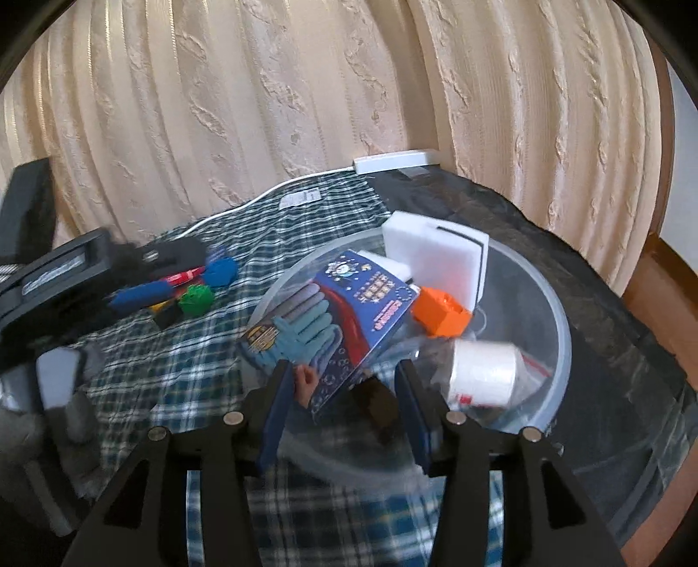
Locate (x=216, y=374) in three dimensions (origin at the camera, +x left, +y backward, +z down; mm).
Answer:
(109, -204, 65)

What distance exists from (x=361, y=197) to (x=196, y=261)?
340 mm

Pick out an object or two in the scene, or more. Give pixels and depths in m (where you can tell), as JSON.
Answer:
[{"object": "blue glove packet", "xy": [340, 313], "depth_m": 0.155}, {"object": "clear plastic bowl", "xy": [554, 300]}, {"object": "orange brick", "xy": [441, 315], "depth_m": 0.166}, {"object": "white roll", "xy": [484, 371], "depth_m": 0.122}, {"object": "black sheet", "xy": [589, 270]}]

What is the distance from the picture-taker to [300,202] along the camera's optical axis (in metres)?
0.459

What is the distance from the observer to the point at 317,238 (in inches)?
13.39

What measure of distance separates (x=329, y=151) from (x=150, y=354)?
50.1 centimetres

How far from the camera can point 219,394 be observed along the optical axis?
0.188m

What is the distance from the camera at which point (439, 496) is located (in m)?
0.105

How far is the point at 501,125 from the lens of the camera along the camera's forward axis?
0.402 meters

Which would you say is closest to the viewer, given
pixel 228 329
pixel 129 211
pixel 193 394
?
pixel 193 394

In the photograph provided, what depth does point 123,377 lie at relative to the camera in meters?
0.219

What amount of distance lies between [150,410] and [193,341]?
0.086 m

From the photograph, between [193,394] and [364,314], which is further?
[193,394]

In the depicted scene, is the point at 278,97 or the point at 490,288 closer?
the point at 490,288

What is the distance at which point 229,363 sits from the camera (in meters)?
0.209

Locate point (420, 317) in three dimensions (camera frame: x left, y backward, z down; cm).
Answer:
(-5.2, -17.7, 1.3)

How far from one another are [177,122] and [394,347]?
1.946ft

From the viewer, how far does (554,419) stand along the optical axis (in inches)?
4.45
